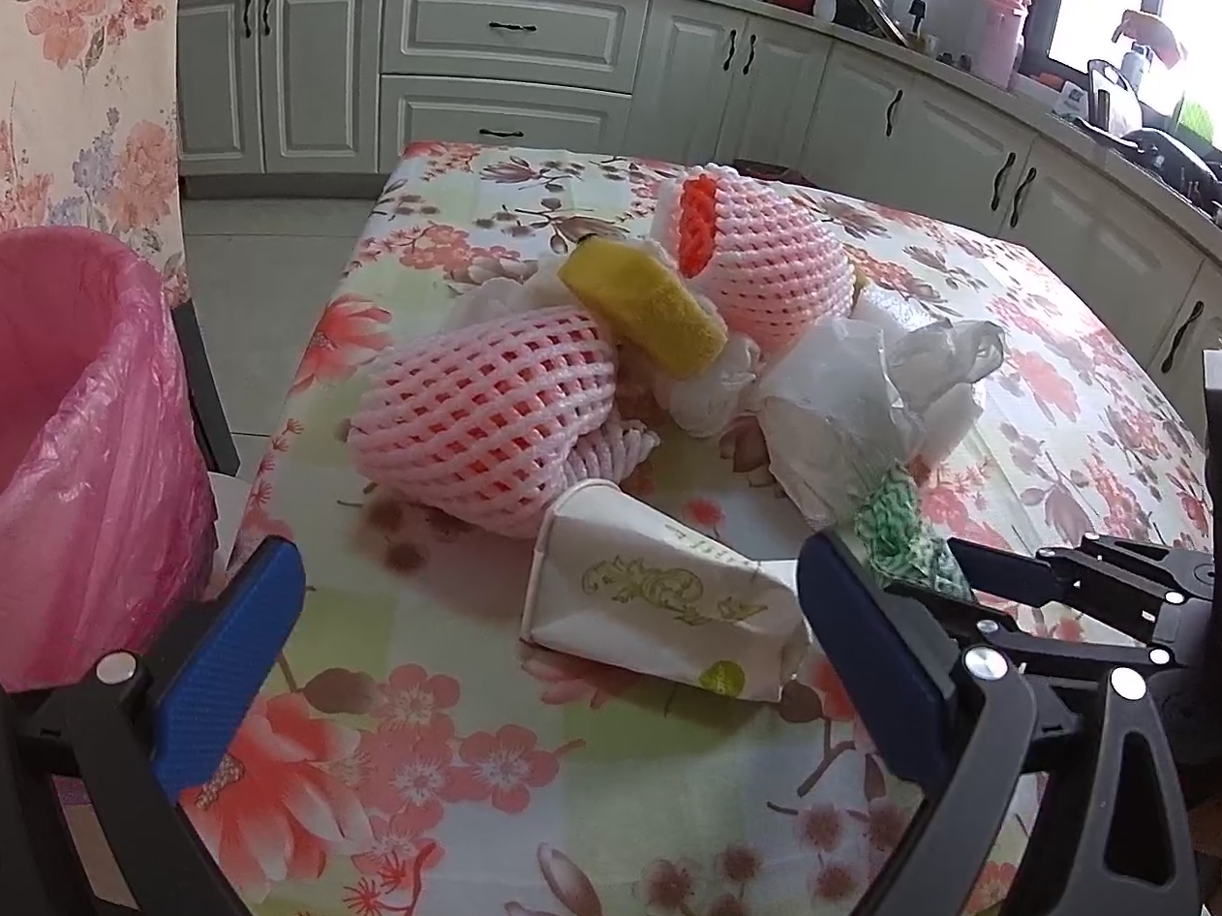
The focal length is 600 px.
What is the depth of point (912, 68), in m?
1.124
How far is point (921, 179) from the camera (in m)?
1.141
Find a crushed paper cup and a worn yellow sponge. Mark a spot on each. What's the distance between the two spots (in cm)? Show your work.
Crushed paper cup: at (626, 586), depth: about 17.5 cm
Worn yellow sponge: at (621, 280), depth: about 20.7 cm
Offset across the image: about 9.8 cm
Depth offset = 20.7 - 17.5 = 3.2 cm
Distance = sqrt(offset across the image^2 + depth offset^2) = sqrt(9.8^2 + 3.2^2) = 10.3 cm
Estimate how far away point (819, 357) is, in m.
0.225
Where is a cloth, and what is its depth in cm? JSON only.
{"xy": [459, 775], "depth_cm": 14.7}
